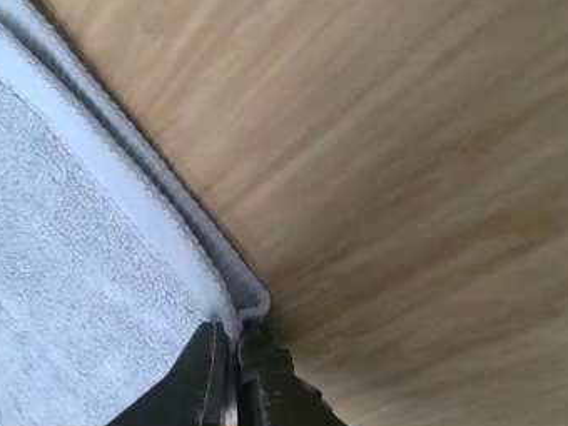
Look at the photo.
The distance from the camera to the spot at pixel (380, 59) is 11 cm.
Measured from the camera, the closer of the spot at pixel (473, 45) and the spot at pixel (45, 316) is the spot at pixel (473, 45).
In this image, the spot at pixel (119, 318) is behind the spot at pixel (411, 288) by roughly 5 cm.
Relative to the camera, the spot at pixel (426, 192) sits at a depth of 11 cm.
